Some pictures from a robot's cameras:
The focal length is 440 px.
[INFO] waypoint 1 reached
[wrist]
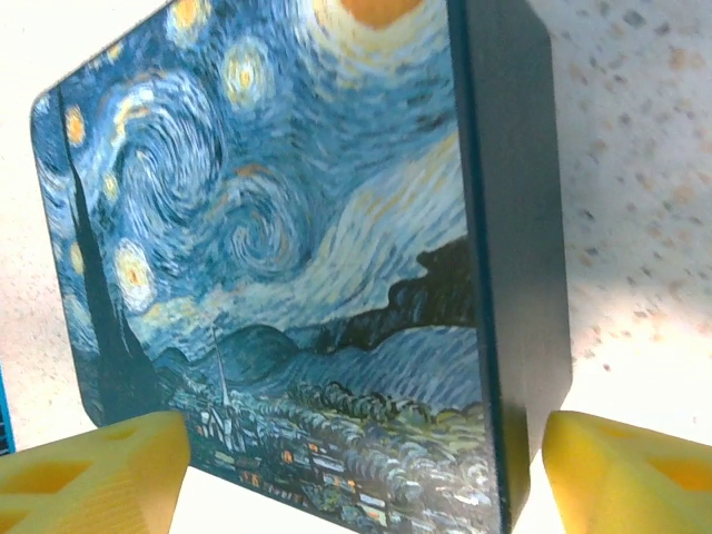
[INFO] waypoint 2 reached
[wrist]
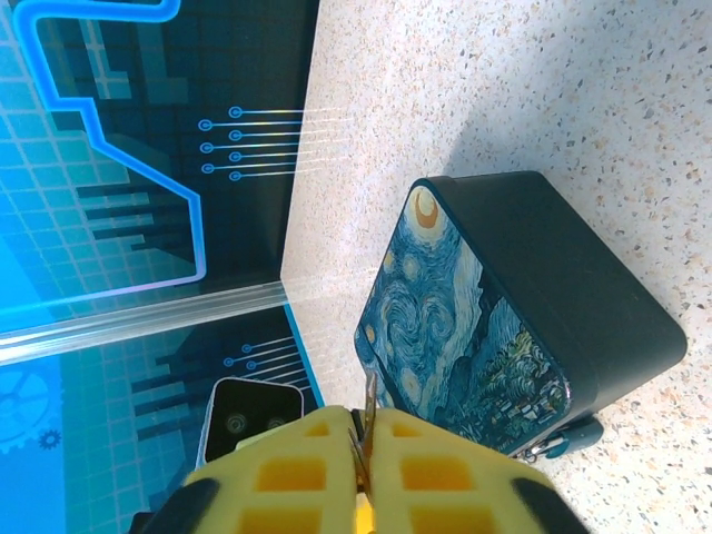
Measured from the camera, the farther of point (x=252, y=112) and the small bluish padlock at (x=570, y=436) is point (x=252, y=112).
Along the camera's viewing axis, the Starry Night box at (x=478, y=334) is 7.7 inches out.
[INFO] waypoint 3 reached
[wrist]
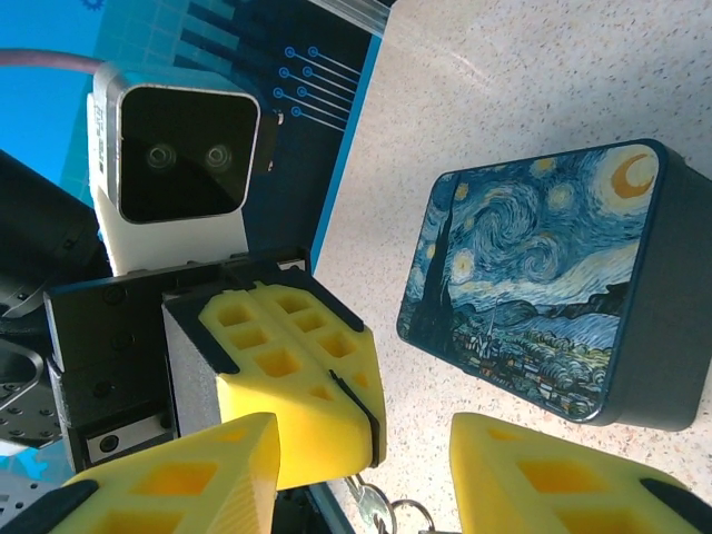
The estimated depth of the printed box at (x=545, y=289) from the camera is 8.5 inches.
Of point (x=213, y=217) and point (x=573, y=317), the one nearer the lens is point (x=213, y=217).
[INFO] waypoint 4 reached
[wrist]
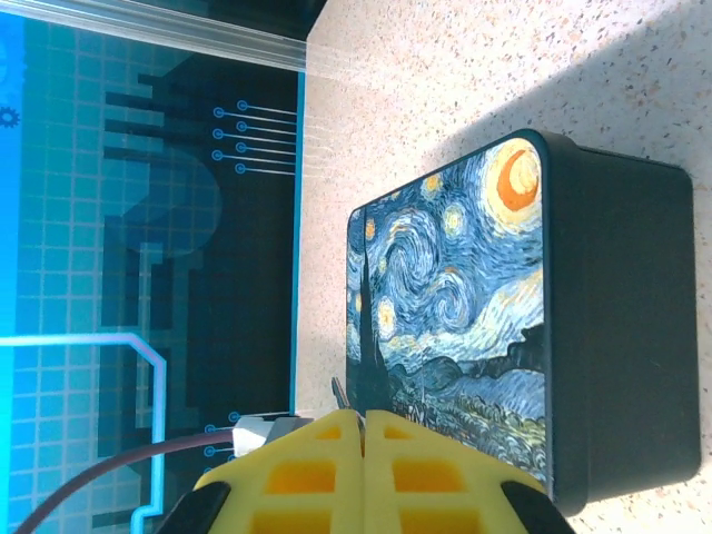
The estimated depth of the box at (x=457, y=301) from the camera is 6.9 inches.
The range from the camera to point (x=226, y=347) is 29.2 inches.
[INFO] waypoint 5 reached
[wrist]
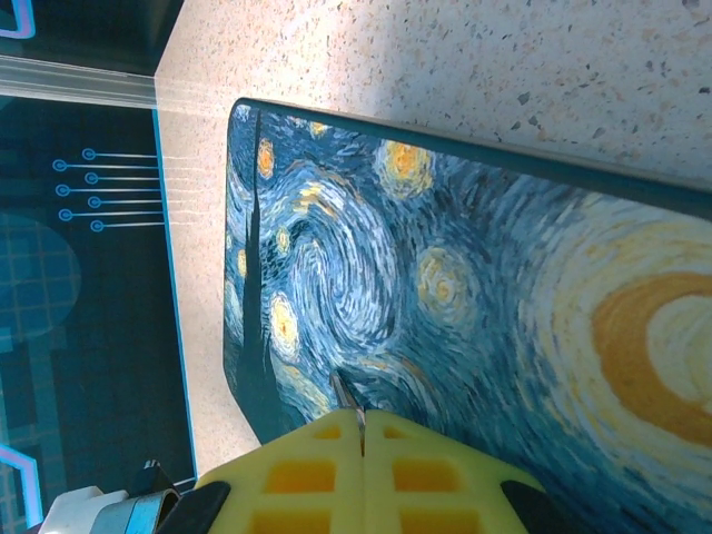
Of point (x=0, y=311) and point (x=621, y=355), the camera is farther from point (x=0, y=311).
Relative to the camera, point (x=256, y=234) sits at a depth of 6.2 inches.
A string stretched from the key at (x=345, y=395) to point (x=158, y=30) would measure 24.4 inches.
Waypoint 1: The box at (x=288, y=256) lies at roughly 3.7 inches from the camera.
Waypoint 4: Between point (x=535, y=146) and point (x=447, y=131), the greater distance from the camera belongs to point (x=447, y=131).
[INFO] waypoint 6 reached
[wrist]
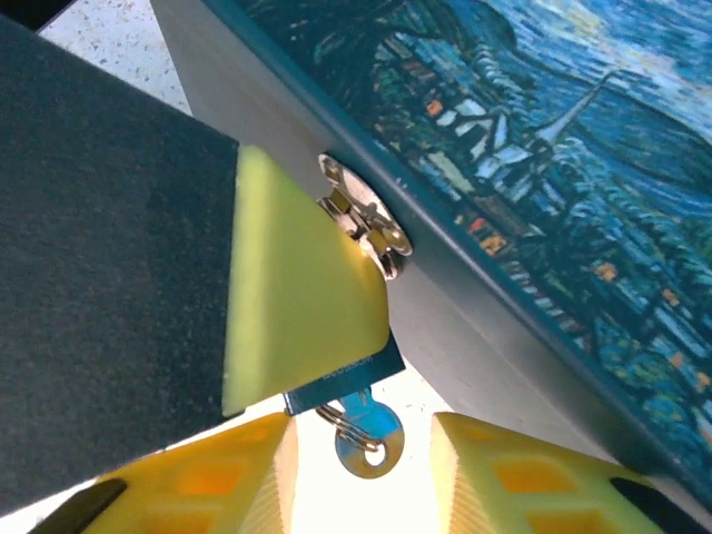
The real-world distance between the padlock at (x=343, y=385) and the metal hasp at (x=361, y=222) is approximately 1.2 inches.
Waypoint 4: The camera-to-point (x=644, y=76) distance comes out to 7.2 inches.
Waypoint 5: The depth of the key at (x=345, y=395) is 4.4 inches.
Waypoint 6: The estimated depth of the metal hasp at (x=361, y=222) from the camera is 3.3 inches.
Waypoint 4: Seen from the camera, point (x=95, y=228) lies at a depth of 26.4 inches.
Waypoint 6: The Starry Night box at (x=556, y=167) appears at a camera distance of 3.0 inches.
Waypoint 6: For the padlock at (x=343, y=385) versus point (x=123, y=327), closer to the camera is point (x=123, y=327).
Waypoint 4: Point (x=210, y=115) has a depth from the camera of 28.9 inches.
